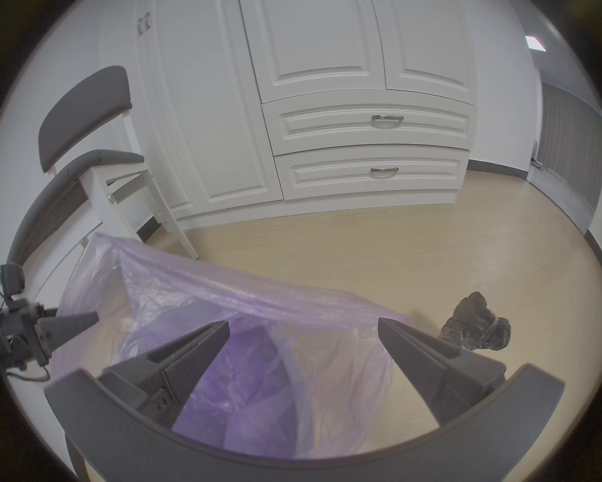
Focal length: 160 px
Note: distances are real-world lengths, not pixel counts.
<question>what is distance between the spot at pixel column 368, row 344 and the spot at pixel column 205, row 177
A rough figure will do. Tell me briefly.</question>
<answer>Estimated: 78 cm.</answer>
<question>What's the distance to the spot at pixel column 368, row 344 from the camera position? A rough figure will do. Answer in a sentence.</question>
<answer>I'd say 28 cm.</answer>
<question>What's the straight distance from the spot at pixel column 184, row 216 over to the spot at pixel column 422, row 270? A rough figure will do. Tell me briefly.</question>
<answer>Estimated: 103 cm.</answer>
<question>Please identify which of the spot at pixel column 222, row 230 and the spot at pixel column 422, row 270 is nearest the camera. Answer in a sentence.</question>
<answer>The spot at pixel column 422, row 270 is in front.</answer>
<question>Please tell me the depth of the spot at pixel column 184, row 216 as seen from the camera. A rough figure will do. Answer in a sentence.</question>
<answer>It's about 73 cm away.</answer>
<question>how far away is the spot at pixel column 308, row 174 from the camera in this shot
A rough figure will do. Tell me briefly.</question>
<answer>Somewhere near 57 cm.</answer>
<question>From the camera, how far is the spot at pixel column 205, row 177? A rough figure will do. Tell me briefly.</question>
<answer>Depth: 59 cm.</answer>
